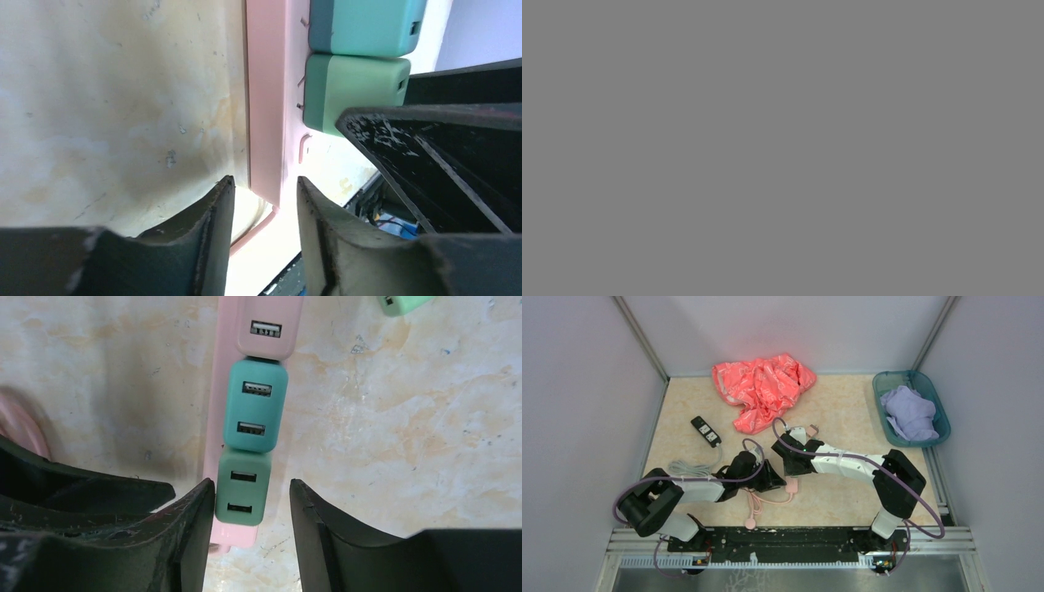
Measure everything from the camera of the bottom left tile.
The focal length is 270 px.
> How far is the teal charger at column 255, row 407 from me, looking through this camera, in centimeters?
Close to 11.9 centimeters.
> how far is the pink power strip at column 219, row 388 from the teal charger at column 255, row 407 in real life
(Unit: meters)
About 0.054 meters, straight-line.
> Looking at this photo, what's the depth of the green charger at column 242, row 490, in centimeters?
Close to 13.3 centimeters.
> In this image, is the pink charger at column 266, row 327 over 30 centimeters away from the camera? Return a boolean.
false
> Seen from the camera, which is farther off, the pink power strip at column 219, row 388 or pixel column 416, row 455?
That's pixel column 416, row 455.
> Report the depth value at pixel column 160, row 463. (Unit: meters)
I'd say 0.210 meters.
